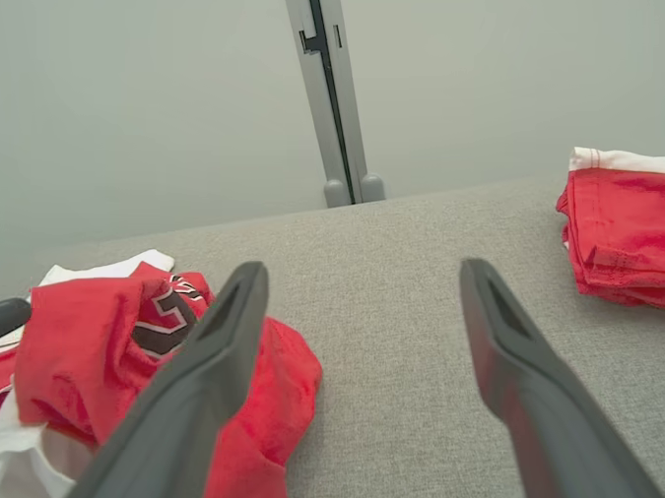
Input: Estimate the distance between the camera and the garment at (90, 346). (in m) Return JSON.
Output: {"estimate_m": 0.198}
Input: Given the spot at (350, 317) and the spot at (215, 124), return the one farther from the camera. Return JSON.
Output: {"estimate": "spot at (215, 124)"}
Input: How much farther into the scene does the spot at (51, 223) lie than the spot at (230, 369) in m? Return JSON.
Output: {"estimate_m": 0.893}
